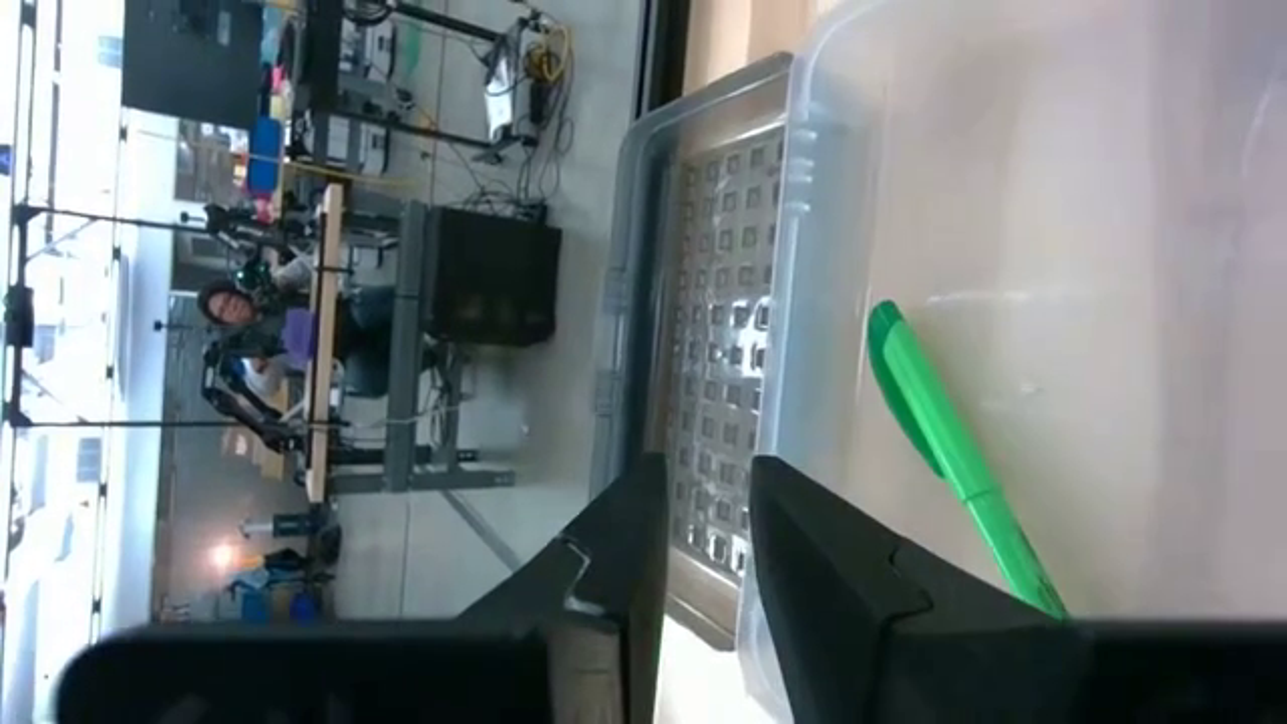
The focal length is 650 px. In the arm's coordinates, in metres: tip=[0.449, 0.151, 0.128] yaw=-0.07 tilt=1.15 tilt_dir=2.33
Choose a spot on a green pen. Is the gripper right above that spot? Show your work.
Green pen: at (946, 453)
Where the gripper would land: (1066, 512)
Error right in the picture: about -0.024 m
Error up in the picture: about 0.018 m
Picture right, in the arm's axes = (cos(yaw), sin(yaw)) = (cos(-0.07), sin(-0.07)) = (0.998, -0.070)
Picture up, in the arm's axes = (-sin(yaw), cos(yaw)) = (0.070, 0.998)
Move = error right * picture right + error up * picture up = -0.024 * (0.998, -0.070) + 0.018 * (0.070, 0.998) = (-0.023, 0.020) m
Goal = tip + move = (0.449, 0.151) + (-0.023, 0.020) = (0.426, 0.171) m
Length of the move = sqrt((-0.023)^2 + 0.020^2) = 0.030 m
Lined up (within 0.02 m)? 0.030 >= 0.02, so no
